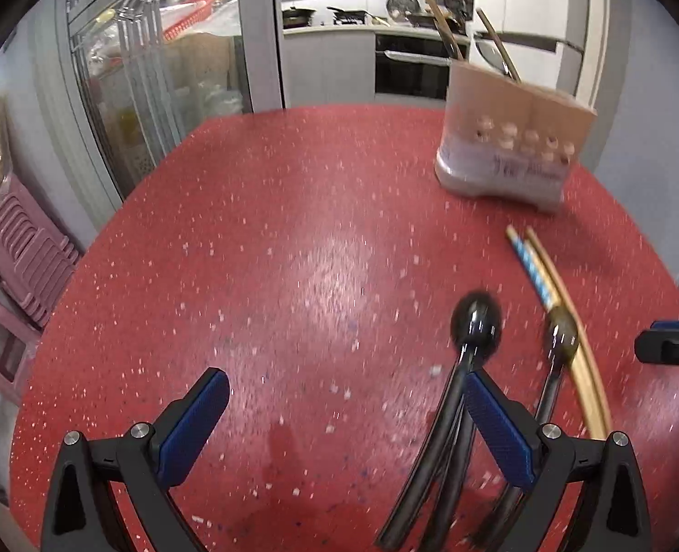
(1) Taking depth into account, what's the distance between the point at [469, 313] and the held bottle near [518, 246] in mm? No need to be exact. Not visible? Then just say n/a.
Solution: n/a
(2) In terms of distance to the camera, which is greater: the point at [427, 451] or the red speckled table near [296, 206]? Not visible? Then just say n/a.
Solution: red speckled table near [296, 206]
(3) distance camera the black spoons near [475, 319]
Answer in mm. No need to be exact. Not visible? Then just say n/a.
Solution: 144
